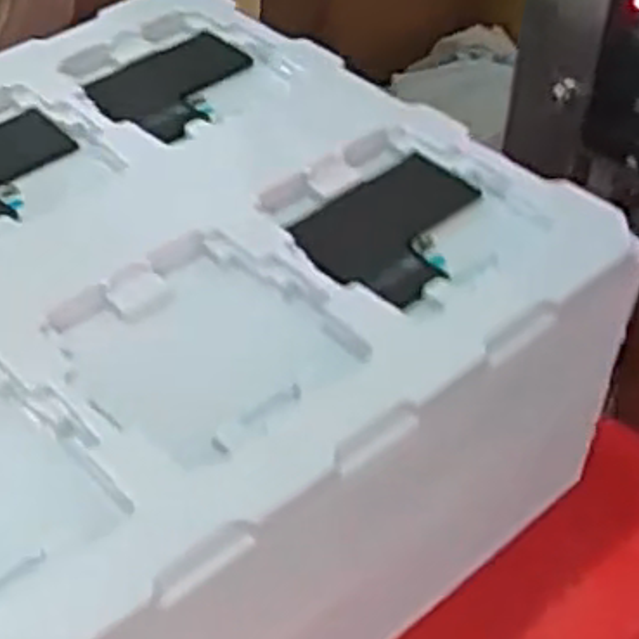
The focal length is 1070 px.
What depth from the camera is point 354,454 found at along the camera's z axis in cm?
33.2

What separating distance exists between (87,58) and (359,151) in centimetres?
14.4

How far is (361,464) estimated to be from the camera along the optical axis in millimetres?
334

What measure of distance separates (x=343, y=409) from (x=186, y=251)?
97 millimetres

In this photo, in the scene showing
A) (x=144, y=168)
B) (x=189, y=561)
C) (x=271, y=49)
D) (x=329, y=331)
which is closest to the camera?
(x=189, y=561)

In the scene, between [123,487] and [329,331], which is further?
[329,331]

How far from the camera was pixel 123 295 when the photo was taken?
38.3 centimetres

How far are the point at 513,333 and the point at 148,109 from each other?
200 mm

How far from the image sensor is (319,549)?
34.3 centimetres

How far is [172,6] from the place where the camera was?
51.9cm

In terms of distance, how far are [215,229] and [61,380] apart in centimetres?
9.0

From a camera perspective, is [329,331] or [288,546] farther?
[329,331]

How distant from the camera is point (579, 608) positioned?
45.4cm

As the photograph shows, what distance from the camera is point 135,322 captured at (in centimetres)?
38.1

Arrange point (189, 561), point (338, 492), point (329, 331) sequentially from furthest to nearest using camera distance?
1. point (329, 331)
2. point (338, 492)
3. point (189, 561)

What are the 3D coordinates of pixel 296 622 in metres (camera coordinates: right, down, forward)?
(-0.008, 0.102, 0.361)

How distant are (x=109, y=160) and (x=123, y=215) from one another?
0.040m

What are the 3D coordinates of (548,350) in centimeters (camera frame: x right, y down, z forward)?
(8.1, 1.1, 39.2)

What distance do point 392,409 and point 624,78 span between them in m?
0.191

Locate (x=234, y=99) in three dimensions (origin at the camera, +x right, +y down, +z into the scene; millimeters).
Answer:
(-38, -98, 478)

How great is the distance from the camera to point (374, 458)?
34.0cm

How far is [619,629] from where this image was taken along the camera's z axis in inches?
17.94
